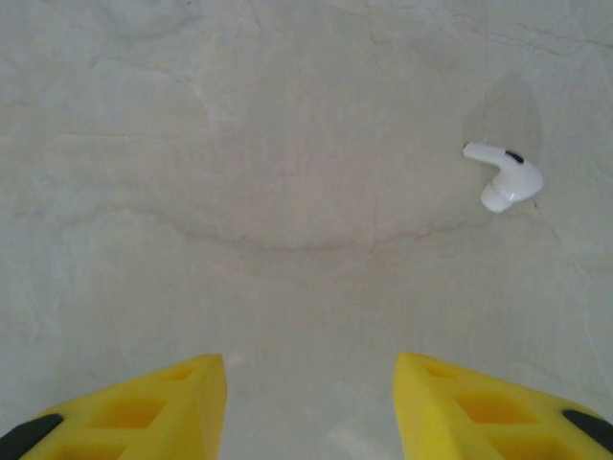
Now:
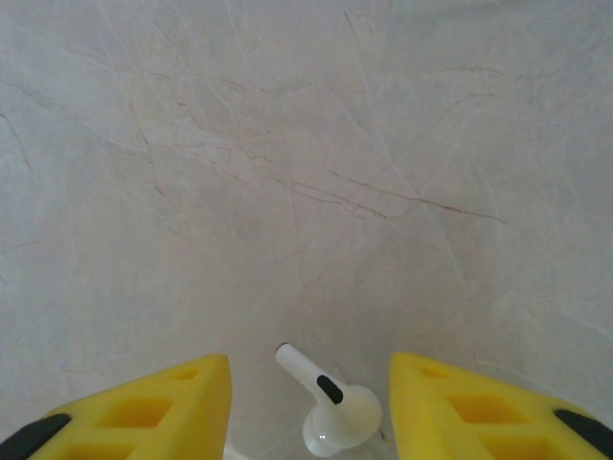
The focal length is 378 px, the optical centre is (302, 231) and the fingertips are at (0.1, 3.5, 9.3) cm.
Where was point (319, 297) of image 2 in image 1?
[499, 111]
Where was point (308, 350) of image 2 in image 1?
[489, 144]
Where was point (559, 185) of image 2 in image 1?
out of view
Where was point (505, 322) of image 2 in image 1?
out of view
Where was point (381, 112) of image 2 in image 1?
out of view
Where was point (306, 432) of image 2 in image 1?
[484, 198]
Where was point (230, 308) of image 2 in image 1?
[426, 122]
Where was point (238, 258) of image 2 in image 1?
[435, 87]
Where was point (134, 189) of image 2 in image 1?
[352, 40]
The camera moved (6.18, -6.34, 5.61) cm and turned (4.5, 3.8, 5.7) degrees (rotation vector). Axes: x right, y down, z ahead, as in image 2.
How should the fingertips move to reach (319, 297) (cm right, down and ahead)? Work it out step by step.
In image 1: (499, 111)
Lens distortion: small
Corrected for the turn = (499, 111) rotated by (-4.5, -3.8, -5.7) degrees = (454, 129)
Disparity in y = 129 - 297 = -168 px
Pixels from centre = 129 - 231 = -102 px
Depth = (focal length × move down - pixels from centre × move ahead) / disparity = (378 × (-6.34) - (-102) × 5.61) / (-168) = (-2396.52 - (-572.22)) / (-168) = -1824.3 / (-168) = 10.9 cm
Right of the camera = (x - centre x) × depth / focal length = (319 - 302) × 10.9 / 378 = 0.5 cm
Down from the camera = (y - centre y) × depth / focal length = (297 - 231) × 10.9 / 378 = 1.9 cm
From the fingertips = (right, down, depth) - fingertips = (0.5, 1.9, 10.9) - (0.1, 3.5, 9.3) = (0.4, -1.6, 1.6) cm
Between the fingers? no
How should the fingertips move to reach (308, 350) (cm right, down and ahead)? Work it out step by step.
In image 1: (489, 144)
Lens distortion: small
Corrected for the turn = (489, 144) rotated by (-4.5, -3.8, -5.7) degrees = (448, 161)
Disparity in y = 161 - 350 = -189 px
Pixels from centre = 161 - 231 = -70 px
Depth = (focal length × move down - pixels from centre × move ahead) / disparity = (378 × (-6.34) - (-70) × 5.61) / (-189) = (-2396.52 - (-392.7)) / (-189) = -2003.82 / (-189) = 10.6 cm
Right of the camera = (x - centre x) × depth / focal length = (308 - 302) × 10.6 / 378 = 0.2 cm
Down from the camera = (y - centre y) × depth / focal length = (350 - 231) × 10.6 / 378 = 3.3 cm
From the fingertips = (right, down, depth) - fingertips = (0.2, 3.3, 10.6) - (0.1, 3.5, 9.3) = (0.1, -0.2, 1.3) cm
Between the fingers? maybe
